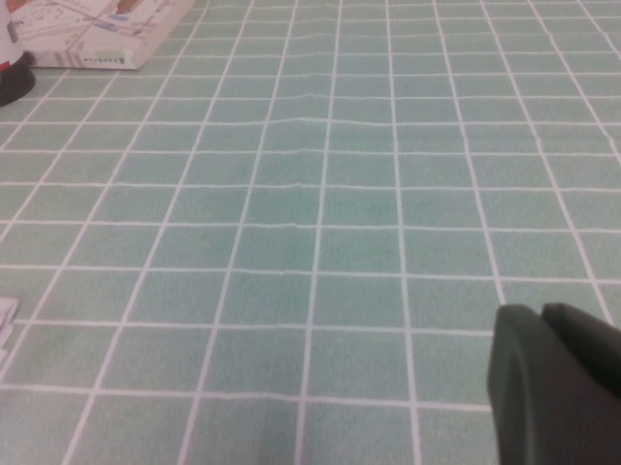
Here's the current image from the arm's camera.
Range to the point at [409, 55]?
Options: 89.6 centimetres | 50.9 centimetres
50.9 centimetres

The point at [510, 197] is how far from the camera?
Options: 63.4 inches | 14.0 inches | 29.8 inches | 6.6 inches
14.0 inches

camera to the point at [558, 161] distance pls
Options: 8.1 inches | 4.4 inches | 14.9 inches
14.9 inches

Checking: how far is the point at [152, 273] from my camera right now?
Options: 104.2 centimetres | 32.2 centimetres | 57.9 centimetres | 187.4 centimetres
32.2 centimetres

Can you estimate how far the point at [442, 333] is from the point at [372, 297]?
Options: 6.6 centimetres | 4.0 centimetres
4.0 centimetres

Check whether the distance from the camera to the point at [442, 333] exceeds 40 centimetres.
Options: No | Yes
No

